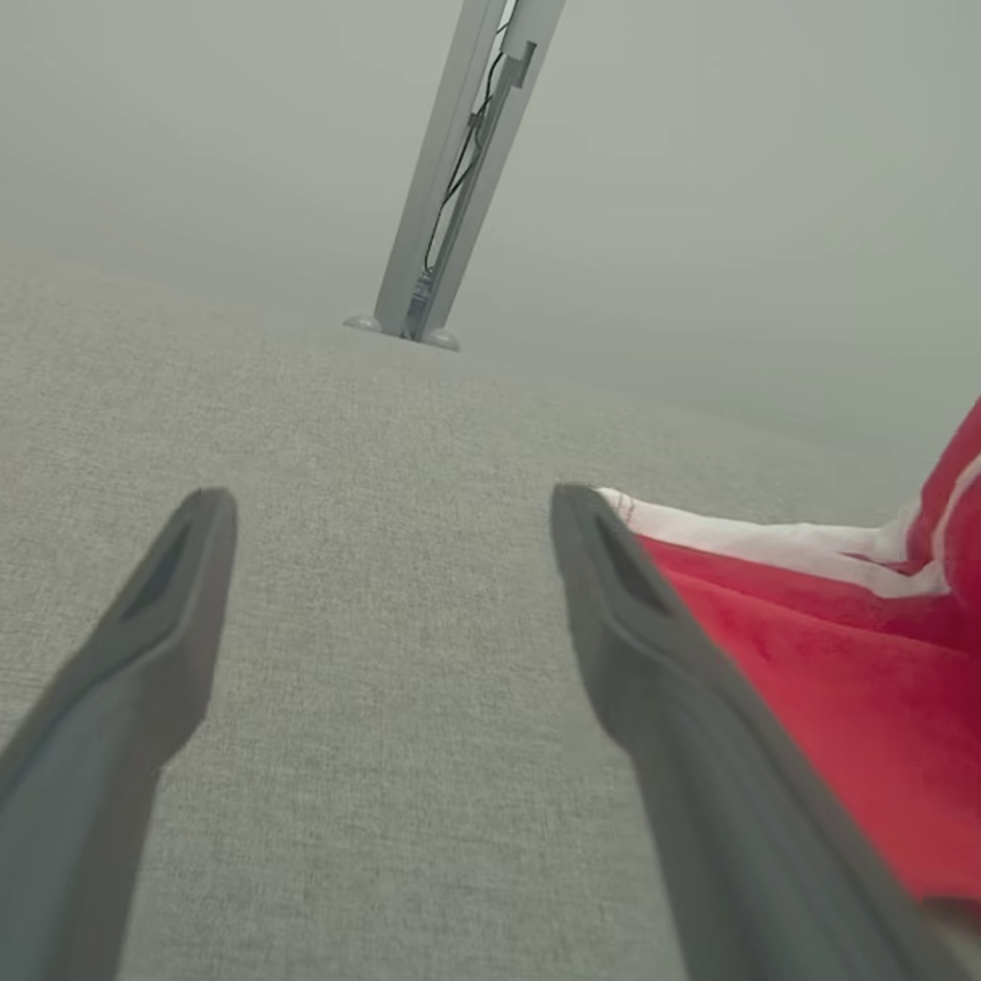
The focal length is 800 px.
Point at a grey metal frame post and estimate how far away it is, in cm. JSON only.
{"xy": [476, 115], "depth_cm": 63.7}
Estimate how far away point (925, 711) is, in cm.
24.7
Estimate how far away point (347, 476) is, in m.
0.308
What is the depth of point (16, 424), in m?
0.285
